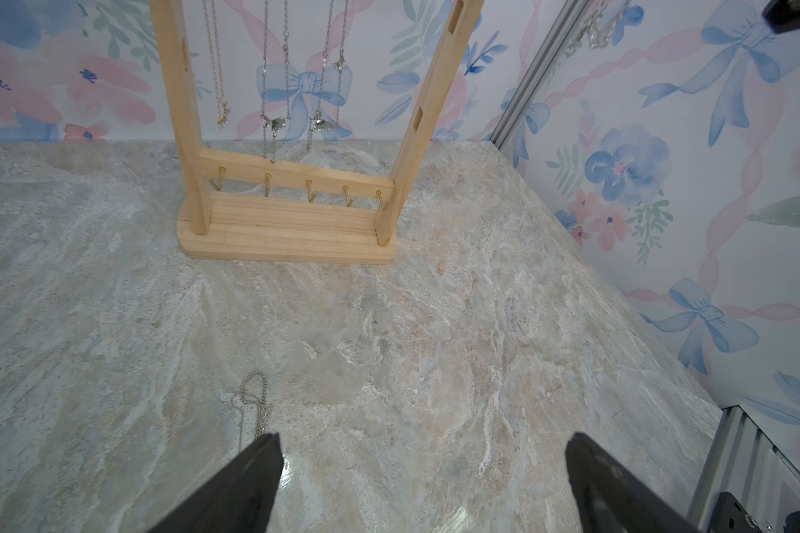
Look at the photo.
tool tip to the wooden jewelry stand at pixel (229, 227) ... 35.2 cm.
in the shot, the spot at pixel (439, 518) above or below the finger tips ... Below.
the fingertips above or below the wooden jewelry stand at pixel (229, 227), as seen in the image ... Below.
